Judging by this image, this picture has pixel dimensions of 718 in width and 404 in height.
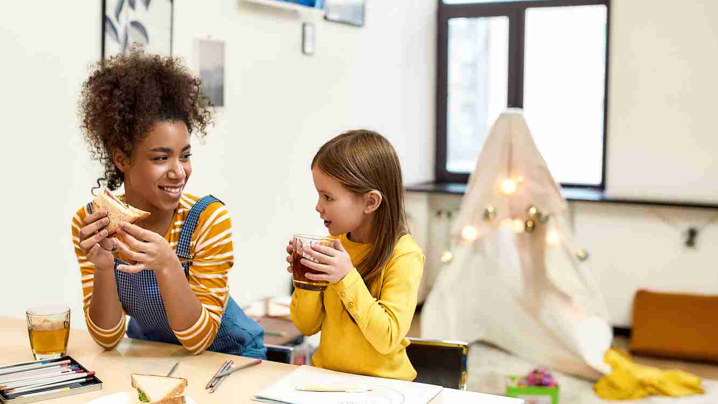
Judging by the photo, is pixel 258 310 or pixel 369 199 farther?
pixel 258 310

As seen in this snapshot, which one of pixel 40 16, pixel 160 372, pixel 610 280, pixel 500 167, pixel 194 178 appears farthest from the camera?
pixel 610 280

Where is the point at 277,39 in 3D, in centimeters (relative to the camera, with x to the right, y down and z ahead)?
(-37, -73, 370)

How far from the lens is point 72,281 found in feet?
8.90

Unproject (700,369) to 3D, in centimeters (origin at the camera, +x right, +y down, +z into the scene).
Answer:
(167, 82, 406)

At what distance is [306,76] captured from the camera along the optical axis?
3.94 metres

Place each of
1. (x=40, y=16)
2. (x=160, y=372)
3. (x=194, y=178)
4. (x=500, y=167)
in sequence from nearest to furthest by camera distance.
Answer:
(x=160, y=372), (x=40, y=16), (x=194, y=178), (x=500, y=167)

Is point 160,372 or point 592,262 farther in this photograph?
point 592,262

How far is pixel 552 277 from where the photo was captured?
3798mm

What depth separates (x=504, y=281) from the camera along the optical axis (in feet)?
13.2

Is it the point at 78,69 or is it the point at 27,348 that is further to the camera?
the point at 78,69

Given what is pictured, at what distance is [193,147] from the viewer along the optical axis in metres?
3.18

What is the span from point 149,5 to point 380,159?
1645 millimetres

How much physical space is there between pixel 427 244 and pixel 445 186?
0.38 meters

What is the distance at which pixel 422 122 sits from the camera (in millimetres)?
5160

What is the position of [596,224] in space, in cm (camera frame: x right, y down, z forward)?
(133, 13, 465)

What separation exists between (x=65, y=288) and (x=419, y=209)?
268cm

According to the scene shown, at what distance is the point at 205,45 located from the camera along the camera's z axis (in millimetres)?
3240

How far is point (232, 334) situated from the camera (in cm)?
181

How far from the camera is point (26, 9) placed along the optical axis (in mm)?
2449

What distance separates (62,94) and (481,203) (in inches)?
79.7

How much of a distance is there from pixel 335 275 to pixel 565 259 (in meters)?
2.56

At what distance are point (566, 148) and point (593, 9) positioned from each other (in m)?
0.82
